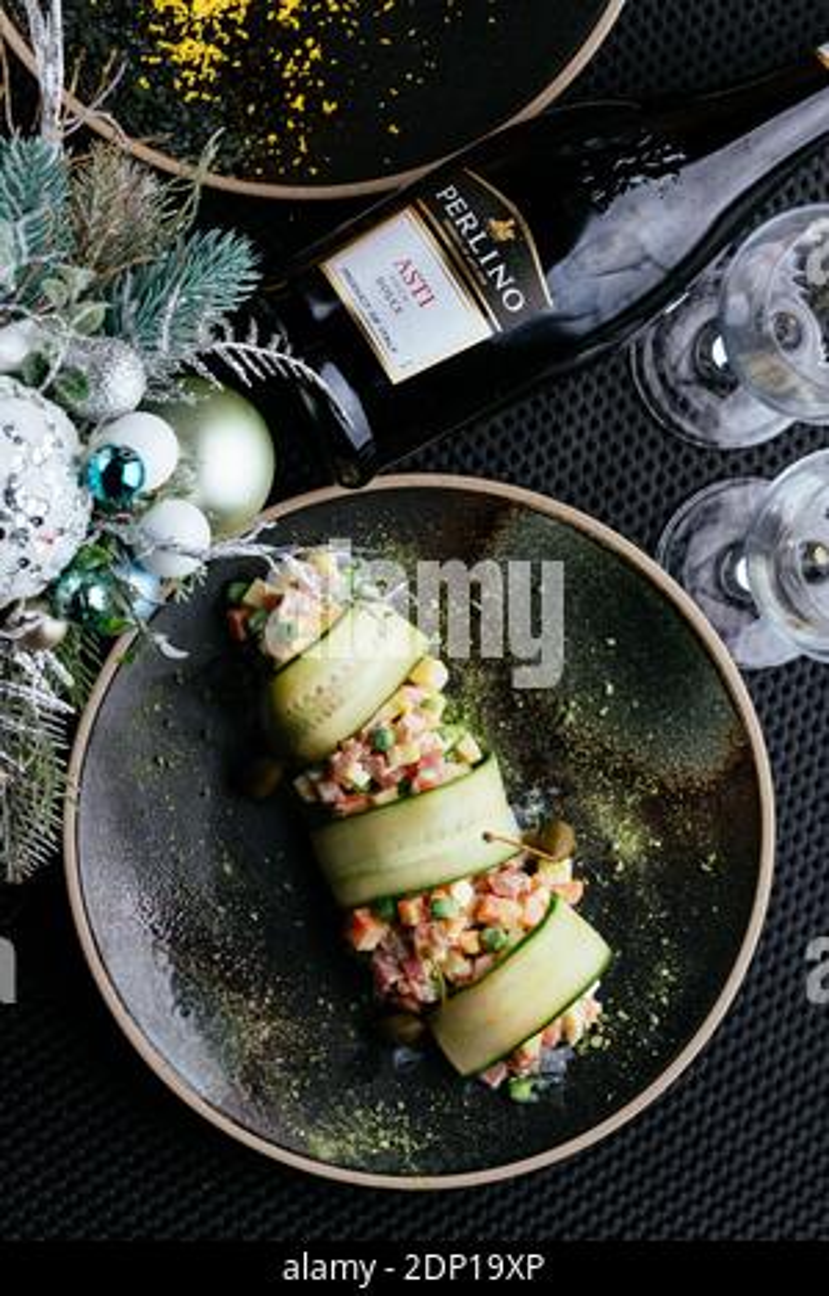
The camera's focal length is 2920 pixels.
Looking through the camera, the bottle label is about 116 centimeters away.
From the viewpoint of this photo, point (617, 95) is 124 centimeters away.
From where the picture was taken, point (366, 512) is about 123 centimeters away.
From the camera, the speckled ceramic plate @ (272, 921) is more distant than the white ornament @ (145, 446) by 21 centimeters.
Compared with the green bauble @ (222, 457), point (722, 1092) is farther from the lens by 17 centimeters.
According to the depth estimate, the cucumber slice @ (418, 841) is 122 centimeters from the camera.
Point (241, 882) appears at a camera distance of 125 centimeters.
